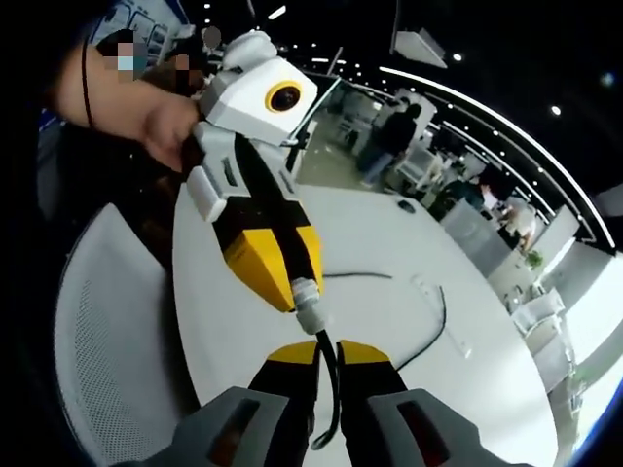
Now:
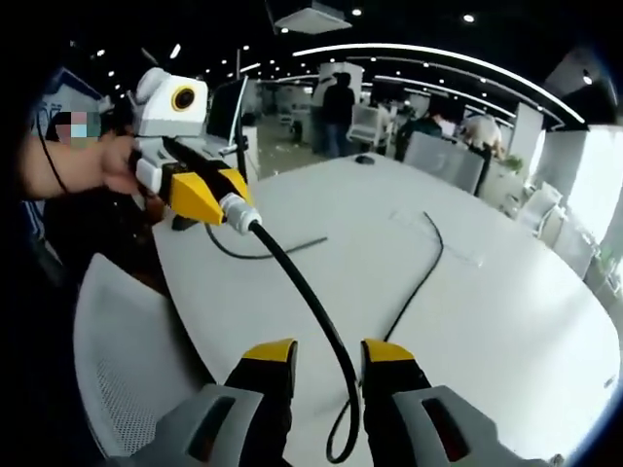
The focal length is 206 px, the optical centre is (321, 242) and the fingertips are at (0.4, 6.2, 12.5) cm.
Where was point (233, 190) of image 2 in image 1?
[310, 271]
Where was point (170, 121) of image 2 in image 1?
[255, 118]
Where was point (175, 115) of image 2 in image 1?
[264, 114]
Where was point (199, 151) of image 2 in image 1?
[276, 177]
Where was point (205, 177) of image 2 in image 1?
[281, 238]
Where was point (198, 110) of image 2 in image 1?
[293, 117]
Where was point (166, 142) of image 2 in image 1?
[239, 145]
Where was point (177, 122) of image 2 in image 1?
[263, 122]
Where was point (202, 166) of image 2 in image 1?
[278, 212]
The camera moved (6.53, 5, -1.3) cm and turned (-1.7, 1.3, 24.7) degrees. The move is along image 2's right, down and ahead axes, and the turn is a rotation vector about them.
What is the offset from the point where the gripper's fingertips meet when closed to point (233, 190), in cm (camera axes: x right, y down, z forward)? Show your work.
Same point in image 1: (310, 271)
Lens distortion: too large to triangulate
Estimated depth ≈ 13.8 cm
Right of the camera ≈ -6.4 cm
Down from the camera ≈ -3.8 cm
From the fingertips = (right, down, depth) - fingertips = (-6.4, -3.8, 13.8) - (0.4, 6.2, 12.5) = (-6.8, -10.0, 1.3) cm
Between the fingers? no
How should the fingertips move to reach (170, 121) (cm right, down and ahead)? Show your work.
Same point in image 1: (255, 118)
Lens distortion: too large to triangulate
Estimated depth ≈ 13.3 cm
Right of the camera ≈ -14.5 cm
Down from the camera ≈ -11.7 cm
From the fingertips = (right, down, depth) - fingertips = (-14.5, -11.7, 13.3) - (0.4, 6.2, 12.5) = (-14.9, -17.9, 0.8) cm
Between the fingers? no
